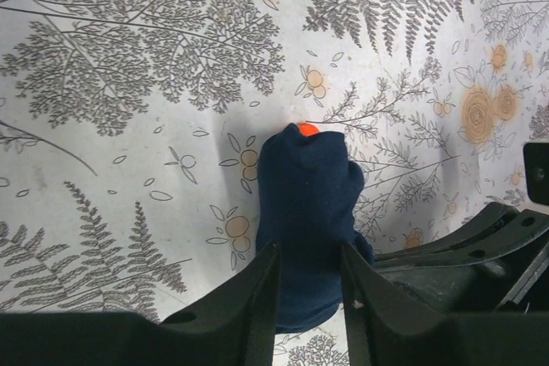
Along the tool axis, the navy fabric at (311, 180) sits beyond the tool tip by 2 centimetres.
